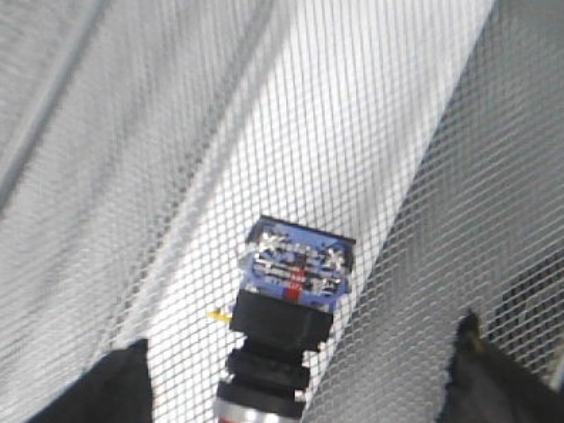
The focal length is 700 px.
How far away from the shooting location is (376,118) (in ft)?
1.152

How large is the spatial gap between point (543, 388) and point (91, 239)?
288mm

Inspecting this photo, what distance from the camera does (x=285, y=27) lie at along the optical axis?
1.174ft

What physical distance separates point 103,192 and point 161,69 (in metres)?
0.069

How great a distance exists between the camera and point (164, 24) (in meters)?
0.358

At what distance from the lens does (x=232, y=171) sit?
35.3 centimetres

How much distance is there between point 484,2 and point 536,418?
30.6cm

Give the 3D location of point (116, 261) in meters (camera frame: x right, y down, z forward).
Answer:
(-0.083, 0.025, 0.352)

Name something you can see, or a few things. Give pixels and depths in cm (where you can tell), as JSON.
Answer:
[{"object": "mesh", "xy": [395, 133]}, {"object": "button", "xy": [269, 348], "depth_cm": 22.2}]

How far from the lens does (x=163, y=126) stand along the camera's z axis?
35.3 centimetres

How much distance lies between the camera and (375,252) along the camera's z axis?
34.4cm

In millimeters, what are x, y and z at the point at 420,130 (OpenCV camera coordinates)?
(69, -40, 348)

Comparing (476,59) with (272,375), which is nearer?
(272,375)

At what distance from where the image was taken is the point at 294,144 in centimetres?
35.2

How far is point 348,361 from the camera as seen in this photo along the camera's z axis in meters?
0.340

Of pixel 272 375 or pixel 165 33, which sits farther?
pixel 165 33

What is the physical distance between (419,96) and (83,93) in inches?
6.61
